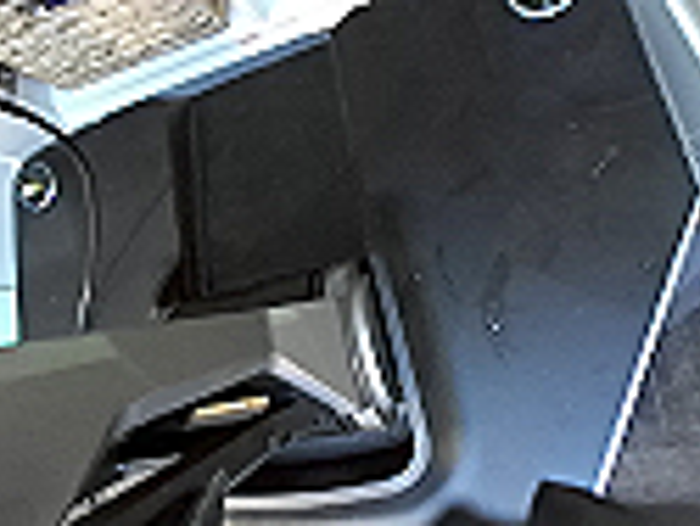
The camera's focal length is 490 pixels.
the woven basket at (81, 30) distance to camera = 60.5 centimeters.
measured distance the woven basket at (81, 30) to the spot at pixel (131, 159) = 24.1 centimeters.
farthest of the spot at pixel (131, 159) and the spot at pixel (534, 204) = The spot at pixel (131, 159).
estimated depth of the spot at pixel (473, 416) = 38.1 centimeters.
